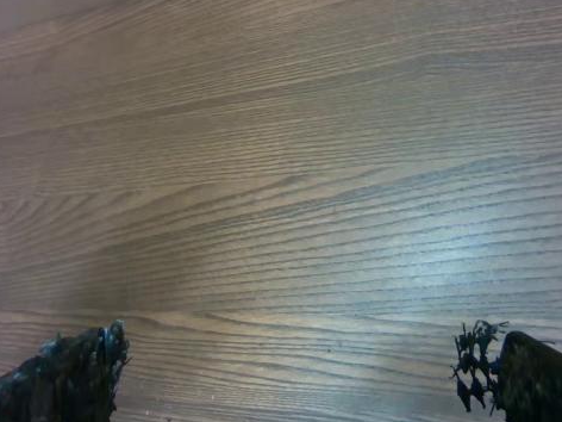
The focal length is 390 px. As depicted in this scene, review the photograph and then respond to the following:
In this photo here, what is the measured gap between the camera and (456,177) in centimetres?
29.2

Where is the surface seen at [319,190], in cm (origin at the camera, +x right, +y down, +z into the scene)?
(3.4, -1.8, 33.3)

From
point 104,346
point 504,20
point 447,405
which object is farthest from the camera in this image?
point 504,20

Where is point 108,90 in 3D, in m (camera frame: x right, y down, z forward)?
(-0.198, -0.140, 0.463)

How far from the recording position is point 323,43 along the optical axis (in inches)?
14.52

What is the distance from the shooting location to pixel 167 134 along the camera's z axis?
16.24 inches

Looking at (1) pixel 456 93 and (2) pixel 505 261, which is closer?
(2) pixel 505 261

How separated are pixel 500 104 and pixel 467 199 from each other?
83 mm

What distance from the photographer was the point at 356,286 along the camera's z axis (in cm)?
30.1

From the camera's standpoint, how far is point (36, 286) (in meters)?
0.43

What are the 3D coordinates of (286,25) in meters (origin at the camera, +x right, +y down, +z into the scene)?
(0.006, -0.188, 0.391)

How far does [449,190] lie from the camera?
29.2 centimetres

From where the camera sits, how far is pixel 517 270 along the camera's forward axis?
261mm

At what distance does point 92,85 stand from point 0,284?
24.5 centimetres

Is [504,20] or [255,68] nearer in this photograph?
[504,20]

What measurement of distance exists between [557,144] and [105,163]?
0.43m

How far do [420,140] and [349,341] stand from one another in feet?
0.56

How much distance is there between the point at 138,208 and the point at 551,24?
0.41 meters

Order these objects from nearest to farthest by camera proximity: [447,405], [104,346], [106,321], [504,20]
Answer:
[104,346], [447,405], [504,20], [106,321]

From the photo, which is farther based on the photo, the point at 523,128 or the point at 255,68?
the point at 255,68

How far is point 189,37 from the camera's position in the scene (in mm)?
435

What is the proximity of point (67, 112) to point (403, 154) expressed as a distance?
397 millimetres

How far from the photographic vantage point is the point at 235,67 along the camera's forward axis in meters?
0.40
